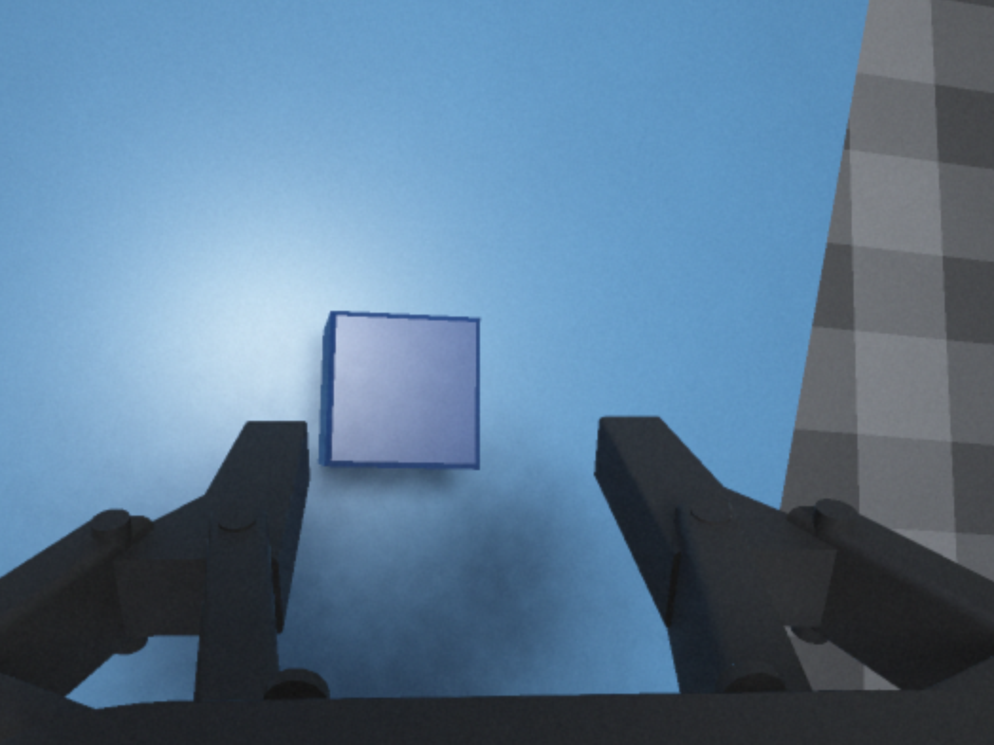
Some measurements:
- How distant is the cube from the gripper fingertips?
- 1.6 in.
